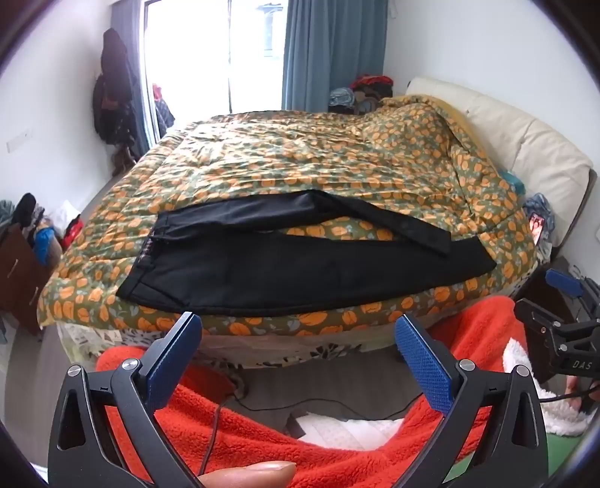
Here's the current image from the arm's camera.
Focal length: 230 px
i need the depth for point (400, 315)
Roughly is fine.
Maybe 42 centimetres.
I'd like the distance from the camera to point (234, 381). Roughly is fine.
It's about 58 centimetres away.
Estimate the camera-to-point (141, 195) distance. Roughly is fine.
That's 69 centimetres.
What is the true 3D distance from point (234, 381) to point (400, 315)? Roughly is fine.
Estimated: 49 centimetres.
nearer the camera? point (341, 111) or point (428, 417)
Point (428, 417) is closest.
